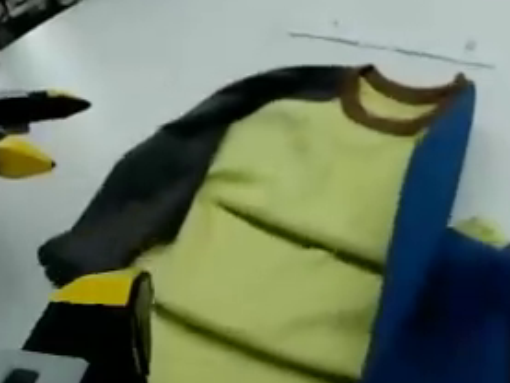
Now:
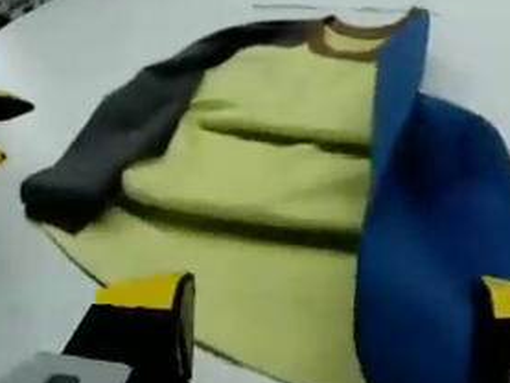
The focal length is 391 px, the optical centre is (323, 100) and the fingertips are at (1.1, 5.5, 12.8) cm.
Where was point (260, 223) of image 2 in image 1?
[260, 351]
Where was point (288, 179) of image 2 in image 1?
[295, 299]
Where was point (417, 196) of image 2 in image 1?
[420, 349]
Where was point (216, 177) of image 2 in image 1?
[224, 281]
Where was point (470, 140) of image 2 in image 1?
[489, 294]
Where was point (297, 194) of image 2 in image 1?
[301, 323]
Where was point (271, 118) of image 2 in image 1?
[289, 211]
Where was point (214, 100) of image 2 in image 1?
[234, 170]
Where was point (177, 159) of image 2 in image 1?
[187, 249]
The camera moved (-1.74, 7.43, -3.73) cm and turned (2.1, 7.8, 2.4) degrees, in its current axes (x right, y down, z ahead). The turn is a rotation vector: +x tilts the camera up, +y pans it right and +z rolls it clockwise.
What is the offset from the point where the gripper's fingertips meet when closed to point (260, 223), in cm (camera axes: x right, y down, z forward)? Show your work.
In image 1: (260, 351)
Lens distortion: too large to triangulate
Estimated depth ~ 20.6 cm
Right of the camera ~ -3.5 cm
Down from the camera ~ 6.8 cm
Offset = (right, down, depth) - fingertips = (-3.5, 6.8, 20.6) - (1.1, 5.5, 12.8) = (-4.6, 1.3, 7.8) cm
Between the fingers? no
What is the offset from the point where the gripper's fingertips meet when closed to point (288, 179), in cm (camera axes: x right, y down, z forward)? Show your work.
In image 1: (295, 299)
Lens distortion: too large to triangulate
Estimated depth ~ 23.8 cm
Right of the camera = (x - centre x) * depth / focal length = (288 - 323) * 23.8 / 391 = -2.1 cm
Down from the camera = (y - centre y) * depth / focal length = (179 - 100) * 23.8 / 391 = 4.8 cm
Offset = (right, down, depth) - fingertips = (-2.1, 4.8, 23.8) - (1.1, 5.5, 12.8) = (-3.2, -0.7, 11.0) cm
Between the fingers? no
